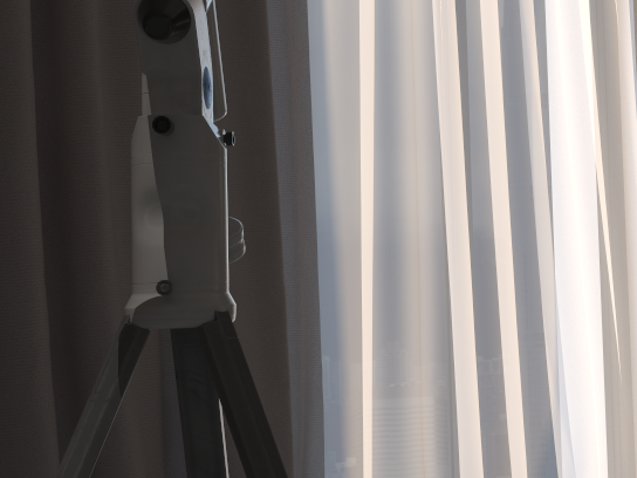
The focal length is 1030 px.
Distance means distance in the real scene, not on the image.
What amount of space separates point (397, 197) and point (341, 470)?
590mm

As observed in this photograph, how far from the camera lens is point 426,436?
7.65 feet

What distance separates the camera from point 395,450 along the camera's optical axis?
7.36ft

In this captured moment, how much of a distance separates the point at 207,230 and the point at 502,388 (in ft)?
5.19

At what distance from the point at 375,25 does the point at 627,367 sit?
4.51 feet

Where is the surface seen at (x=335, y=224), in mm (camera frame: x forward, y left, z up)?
(2114, -36, 30)

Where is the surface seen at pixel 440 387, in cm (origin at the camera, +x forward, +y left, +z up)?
(234, -28, -34)

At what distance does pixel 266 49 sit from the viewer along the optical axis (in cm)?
182

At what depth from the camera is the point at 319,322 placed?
196 centimetres

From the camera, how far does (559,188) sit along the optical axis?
273 cm

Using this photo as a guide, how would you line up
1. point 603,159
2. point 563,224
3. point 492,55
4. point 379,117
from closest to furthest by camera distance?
point 379,117 < point 492,55 < point 563,224 < point 603,159

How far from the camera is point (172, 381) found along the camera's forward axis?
5.79 ft

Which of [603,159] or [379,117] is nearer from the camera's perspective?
[379,117]

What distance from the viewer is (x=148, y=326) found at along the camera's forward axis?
3.26 feet

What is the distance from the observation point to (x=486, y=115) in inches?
96.7

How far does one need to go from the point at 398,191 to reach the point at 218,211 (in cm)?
127

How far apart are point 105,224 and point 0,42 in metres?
0.29

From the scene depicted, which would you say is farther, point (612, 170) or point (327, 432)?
point (612, 170)

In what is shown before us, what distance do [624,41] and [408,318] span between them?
4.49 ft

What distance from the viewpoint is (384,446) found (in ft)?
7.37

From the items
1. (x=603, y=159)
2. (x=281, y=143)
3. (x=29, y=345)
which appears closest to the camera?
(x=29, y=345)

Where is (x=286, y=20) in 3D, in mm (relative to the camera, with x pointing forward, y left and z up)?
(1937, 57, 403)

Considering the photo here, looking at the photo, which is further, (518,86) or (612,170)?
(612,170)
